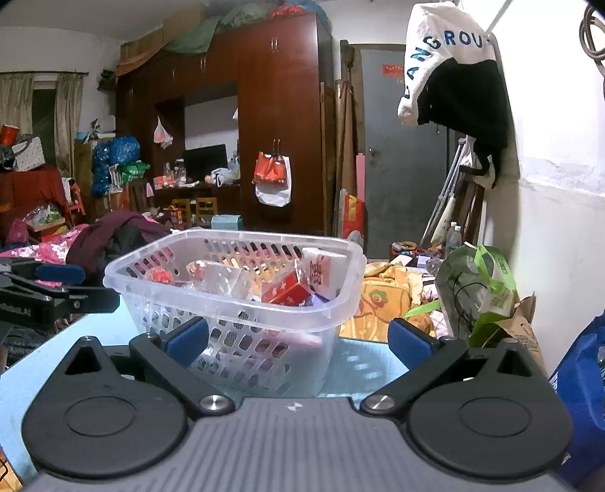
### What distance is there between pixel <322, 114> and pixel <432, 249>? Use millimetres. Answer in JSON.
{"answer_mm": 1390}

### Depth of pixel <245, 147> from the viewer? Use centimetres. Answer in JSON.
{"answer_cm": 240.3}

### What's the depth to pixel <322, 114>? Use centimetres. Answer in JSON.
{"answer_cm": 213.5}

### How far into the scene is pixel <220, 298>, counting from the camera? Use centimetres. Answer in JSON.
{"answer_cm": 21.7}

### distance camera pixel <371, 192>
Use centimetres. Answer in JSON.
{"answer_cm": 249.5}

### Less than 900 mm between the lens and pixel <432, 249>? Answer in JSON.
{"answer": false}

